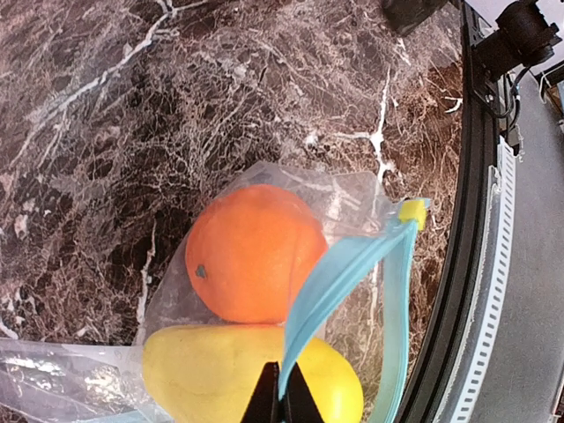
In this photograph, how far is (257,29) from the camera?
0.241 m

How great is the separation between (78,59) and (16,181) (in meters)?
0.107

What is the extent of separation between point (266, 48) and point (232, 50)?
0.103 feet

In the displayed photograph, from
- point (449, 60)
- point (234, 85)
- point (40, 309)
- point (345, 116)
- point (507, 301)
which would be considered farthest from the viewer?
point (449, 60)

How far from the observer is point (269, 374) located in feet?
0.265

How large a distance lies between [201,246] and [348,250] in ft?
0.242

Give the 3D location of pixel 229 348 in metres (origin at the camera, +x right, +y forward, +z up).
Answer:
(-0.019, 0.118, -0.057)

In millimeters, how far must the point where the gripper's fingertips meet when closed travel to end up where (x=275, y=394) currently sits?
23

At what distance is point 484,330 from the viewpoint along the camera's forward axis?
26.0cm

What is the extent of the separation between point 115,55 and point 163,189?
122 mm

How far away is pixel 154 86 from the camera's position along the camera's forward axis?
201 millimetres

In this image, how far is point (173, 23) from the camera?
0.216 metres

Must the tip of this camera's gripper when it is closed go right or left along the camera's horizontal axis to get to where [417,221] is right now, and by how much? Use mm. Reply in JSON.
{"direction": "right", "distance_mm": 55}

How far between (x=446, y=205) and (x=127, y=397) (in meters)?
0.318

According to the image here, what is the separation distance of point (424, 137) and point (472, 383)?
274 millimetres

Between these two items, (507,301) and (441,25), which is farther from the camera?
(441,25)

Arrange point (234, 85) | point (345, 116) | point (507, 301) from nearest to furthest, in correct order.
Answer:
point (234, 85) → point (345, 116) → point (507, 301)

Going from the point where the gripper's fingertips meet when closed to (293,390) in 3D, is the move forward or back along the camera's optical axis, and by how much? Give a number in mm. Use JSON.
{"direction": "back", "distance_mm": 21}

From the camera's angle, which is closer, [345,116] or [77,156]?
[77,156]

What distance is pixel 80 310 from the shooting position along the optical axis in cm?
15.9

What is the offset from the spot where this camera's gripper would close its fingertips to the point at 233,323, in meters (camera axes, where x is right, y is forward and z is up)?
(-0.021, 0.041, 0.002)

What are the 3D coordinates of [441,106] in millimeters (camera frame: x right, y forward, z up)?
(194, 301, 124)

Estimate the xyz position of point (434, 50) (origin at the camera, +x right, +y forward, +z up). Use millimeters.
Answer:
(214, 327, 217)

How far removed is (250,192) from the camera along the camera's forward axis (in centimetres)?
14.1

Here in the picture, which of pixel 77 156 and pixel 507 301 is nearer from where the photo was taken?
pixel 77 156

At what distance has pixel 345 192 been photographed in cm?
23.3

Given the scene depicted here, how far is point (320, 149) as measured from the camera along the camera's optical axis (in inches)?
9.22
